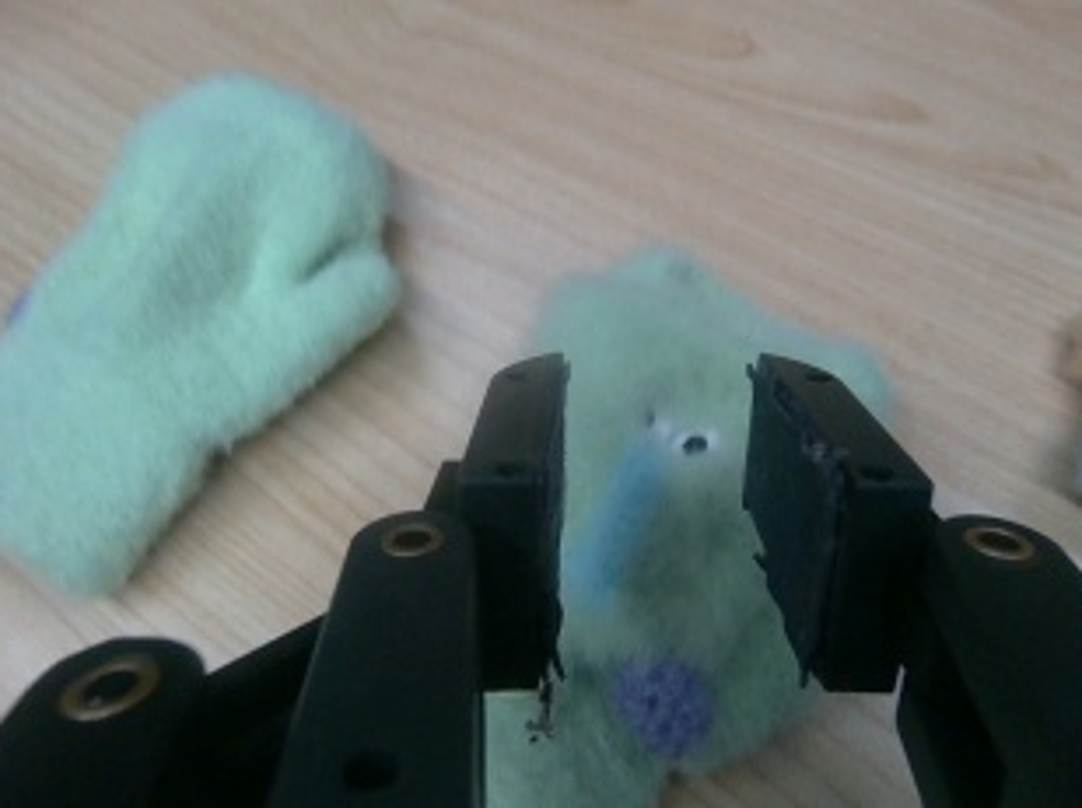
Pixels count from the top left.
> Measure the green mitten at column 222, row 285 for me, longest side. (Unit: m)
0.108 m
> In this picture, how far from the camera is the green mitten at column 222, row 285 (m)?
0.159 m
